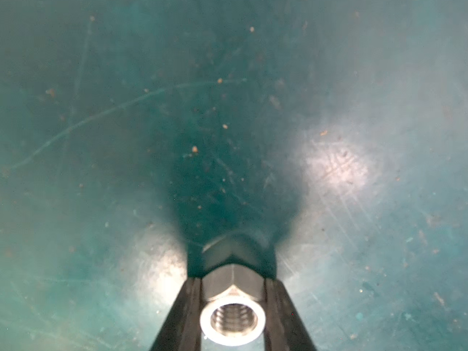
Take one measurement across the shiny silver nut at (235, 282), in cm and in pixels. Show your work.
True span: about 2.2 cm
Opposite edges: (202, 283), (263, 282)
Apparent span = sqrt((263 - 202)^2 + (283 - 282)^2) = 61 px
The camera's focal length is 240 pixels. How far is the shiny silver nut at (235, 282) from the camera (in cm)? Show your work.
Depth = focal length * true span / apparent span = 240 * 2.2 / 61 = 8.7 cm
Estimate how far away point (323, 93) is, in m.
0.074
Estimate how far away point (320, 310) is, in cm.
10.2
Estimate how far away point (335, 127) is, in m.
0.078
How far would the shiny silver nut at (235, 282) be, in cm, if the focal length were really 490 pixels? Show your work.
Depth = focal length * true span / apparent span = 490 * 2.2 / 61 = 17.7 cm
